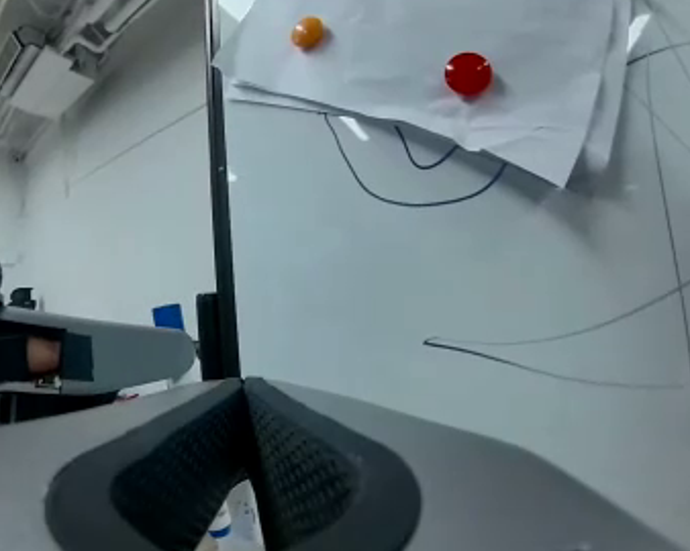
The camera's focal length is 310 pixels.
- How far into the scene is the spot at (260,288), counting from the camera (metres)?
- 0.25 metres or so.
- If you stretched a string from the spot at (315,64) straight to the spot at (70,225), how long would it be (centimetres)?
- Roughly 317 centimetres.
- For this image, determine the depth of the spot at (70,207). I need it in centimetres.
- 212 centimetres, roughly.
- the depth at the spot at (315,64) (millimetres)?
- It's roughly 217 millimetres from the lens.
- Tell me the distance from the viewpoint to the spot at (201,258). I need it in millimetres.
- I'd estimate 1491 millimetres.
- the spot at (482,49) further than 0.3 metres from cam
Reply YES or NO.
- NO
